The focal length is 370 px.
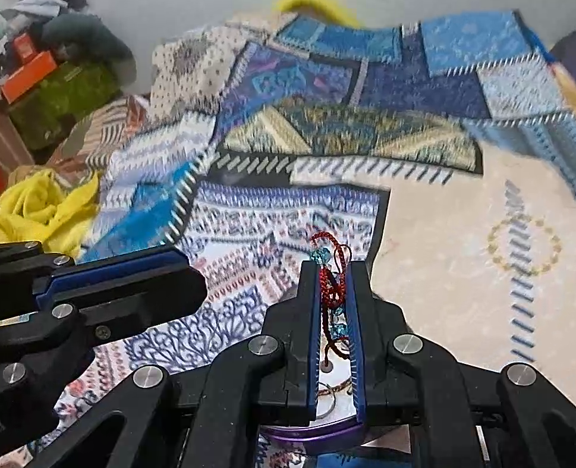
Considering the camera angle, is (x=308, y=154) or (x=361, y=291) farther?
(x=308, y=154)

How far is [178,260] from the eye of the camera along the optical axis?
5.20 inches

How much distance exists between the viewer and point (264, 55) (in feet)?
1.86

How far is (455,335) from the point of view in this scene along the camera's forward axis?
0.627 ft

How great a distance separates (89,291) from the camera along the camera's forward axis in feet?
0.34

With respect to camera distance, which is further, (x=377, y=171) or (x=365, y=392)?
(x=377, y=171)

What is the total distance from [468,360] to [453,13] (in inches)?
53.96

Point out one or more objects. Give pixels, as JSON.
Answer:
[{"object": "red cord bracelet", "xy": [331, 279]}]

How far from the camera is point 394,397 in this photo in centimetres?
7.1

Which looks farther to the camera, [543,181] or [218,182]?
[218,182]

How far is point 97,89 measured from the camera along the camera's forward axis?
1.50m

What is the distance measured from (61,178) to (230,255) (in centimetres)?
92.6

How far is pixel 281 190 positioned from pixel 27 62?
154.2 centimetres

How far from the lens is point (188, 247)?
30.7 cm

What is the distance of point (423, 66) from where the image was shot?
563 millimetres

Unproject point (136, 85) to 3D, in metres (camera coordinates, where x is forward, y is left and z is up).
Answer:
(1.681, 0.806, 0.737)

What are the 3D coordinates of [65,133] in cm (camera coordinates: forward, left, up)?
(118.4, 86.3, 34.7)

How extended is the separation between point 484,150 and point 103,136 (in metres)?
1.07
